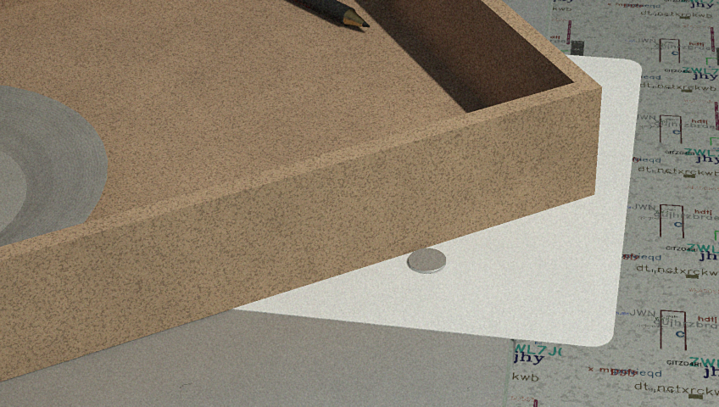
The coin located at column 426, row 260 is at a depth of 88.8 cm.
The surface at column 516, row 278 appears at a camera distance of 87.6 cm.
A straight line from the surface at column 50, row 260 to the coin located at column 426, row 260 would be 21.5 cm long.
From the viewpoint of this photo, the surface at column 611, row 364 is 192.4 cm away.
